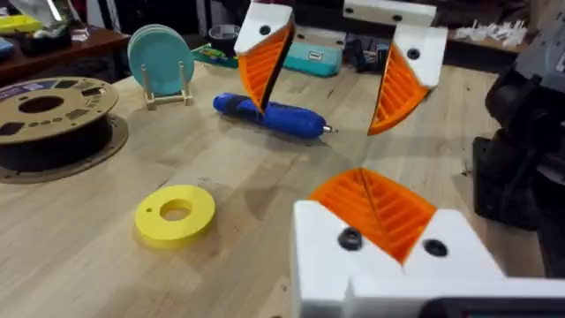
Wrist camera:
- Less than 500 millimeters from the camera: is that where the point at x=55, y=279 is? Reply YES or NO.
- YES.
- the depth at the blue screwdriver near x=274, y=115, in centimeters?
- The depth is 52.5 centimeters.
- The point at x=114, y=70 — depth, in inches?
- 100.0 inches from the camera.
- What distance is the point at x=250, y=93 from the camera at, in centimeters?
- Looks like 28.1 centimeters.
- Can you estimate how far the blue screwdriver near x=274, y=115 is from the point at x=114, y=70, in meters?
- Around 2.486 meters.
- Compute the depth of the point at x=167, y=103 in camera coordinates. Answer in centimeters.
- Depth: 61.8 centimeters.
